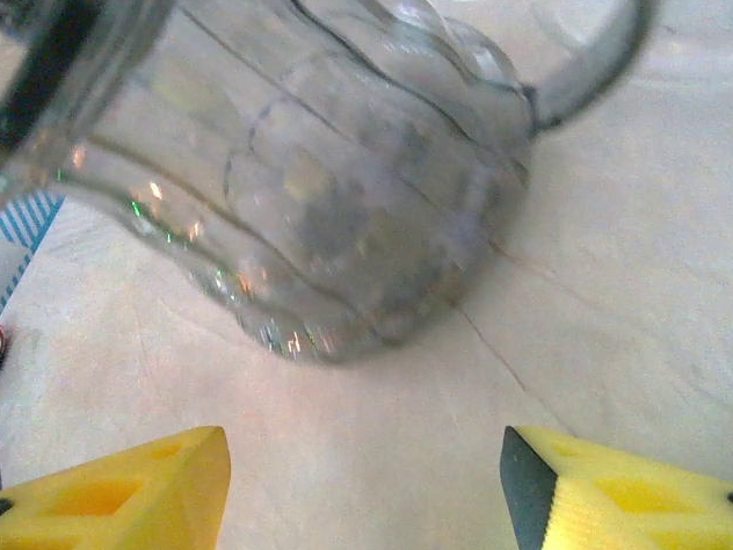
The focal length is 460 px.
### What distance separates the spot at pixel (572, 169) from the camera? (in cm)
about 11.7 cm

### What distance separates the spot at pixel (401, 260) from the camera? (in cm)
about 10.4 cm

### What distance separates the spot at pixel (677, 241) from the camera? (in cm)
about 9.8 cm

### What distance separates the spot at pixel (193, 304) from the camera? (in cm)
about 20.5 cm

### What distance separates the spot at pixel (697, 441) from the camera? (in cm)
about 8.5 cm

